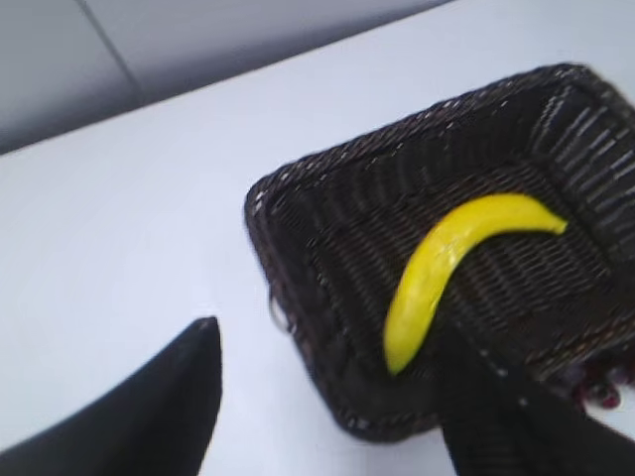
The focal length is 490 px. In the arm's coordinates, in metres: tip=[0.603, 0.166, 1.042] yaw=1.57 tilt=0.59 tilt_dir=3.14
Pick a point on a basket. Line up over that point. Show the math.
Basket: at (338, 220)
Going straight down, the gripper lands at: (323, 344)
Gap right in the image ≈ 0.013 m
Gap up in the image ≈ 0.101 m
Image right, in the arm's axes = (cos(yaw), sin(yaw)) = (cos(1.57), sin(1.57)) = (0.001, 1.000)
Image up, in the arm's axes = (-sin(yaw), cos(yaw)) = (-1.000, 0.001)
Move = gap right × image right + gap up × image up = 0.013 × (0.001, 1.000) + 0.101 × (-1.000, 0.001) = (-0.101, 0.013) m
Goal = tip + move = (0.603, 0.166) + (-0.101, 0.013) = (0.502, 0.179) m
Length of the move = √((-0.101)² + 0.013²) = 0.102 m
Lined up before moving (within 0.02 m)? 0.102 ≥ 0.02, so no
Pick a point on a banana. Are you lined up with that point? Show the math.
Banana: at (490, 215)
Going straight down, the gripper lands at: (323, 344)
Gap right in the image ≈ 0.128 m
Gap up in the image ≈ 0.097 m
Image right, in the arm's axes = (cos(yaw), sin(yaw)) = (cos(1.57), sin(1.57)) = (0.001, 1.000)
Image up, in the arm's axes = (-sin(yaw), cos(yaw)) = (-1.000, 0.001)
Move = gap right × image right + gap up × image up = 0.128 × (0.001, 1.000) + 0.097 × (-1.000, 0.001) = (-0.097, 0.128) m
Goal = tip + move = (0.603, 0.166) + (-0.097, 0.128) = (0.506, 0.294) m
Length of the move = √((-0.097)² + 0.128²) = 0.161 m
Lined up (within 0.02 m)? 0.161 ≥ 0.02, so no
